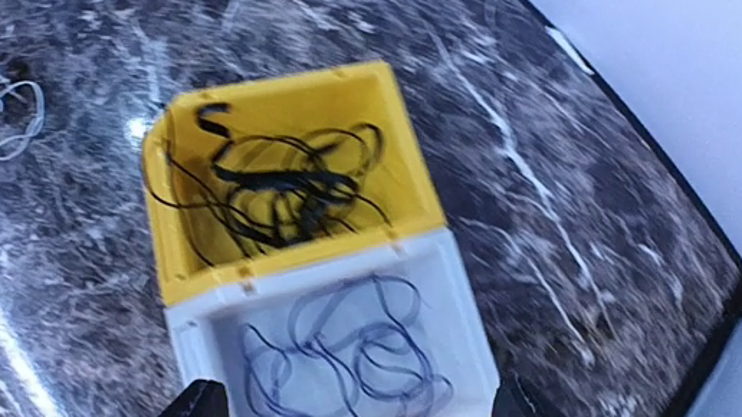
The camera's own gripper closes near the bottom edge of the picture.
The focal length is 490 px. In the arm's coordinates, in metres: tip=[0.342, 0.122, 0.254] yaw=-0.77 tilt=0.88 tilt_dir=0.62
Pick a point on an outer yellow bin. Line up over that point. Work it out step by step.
Outer yellow bin: at (345, 97)
Going straight down, the gripper lands at: (288, 372)
Error right in the image ≈ 0.028 m
Error up in the image ≈ 0.180 m
Image right, in the arm's axes = (cos(yaw), sin(yaw)) = (cos(-0.77), sin(-0.77)) = (0.718, -0.696)
Image up, in the arm's axes = (-sin(yaw), cos(yaw)) = (0.696, 0.718)
Move = error right * image right + error up * image up = 0.028 * (0.718, -0.696) + 0.180 * (0.696, 0.718) = (0.145, 0.110) m
Target = tip + move = (0.342, 0.122) + (0.145, 0.110) = (0.487, 0.232) m
Distance to move = sqrt(0.145^2 + 0.110^2) = 0.182 m
Already lined up (within 0.02 m)? 0.182 >= 0.02, so no
